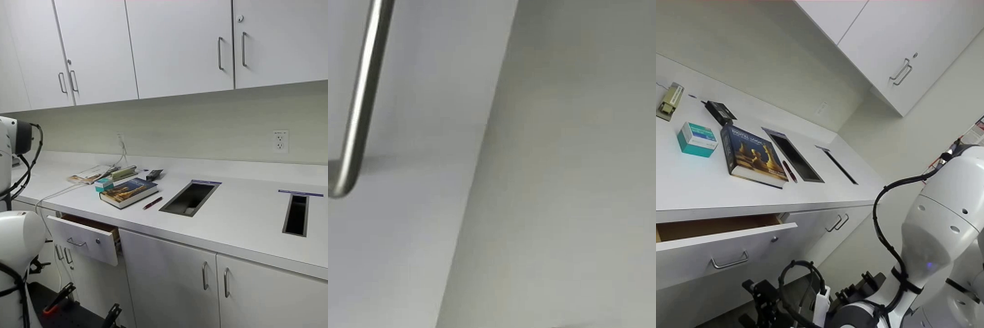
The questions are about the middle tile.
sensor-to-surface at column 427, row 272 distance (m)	0.326
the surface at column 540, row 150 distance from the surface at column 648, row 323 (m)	0.206
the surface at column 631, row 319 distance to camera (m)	0.542
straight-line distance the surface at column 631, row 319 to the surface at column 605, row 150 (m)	0.152
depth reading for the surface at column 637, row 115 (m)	0.462
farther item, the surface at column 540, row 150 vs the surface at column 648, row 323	surface at column 648, row 323
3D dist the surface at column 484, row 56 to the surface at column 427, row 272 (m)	0.101
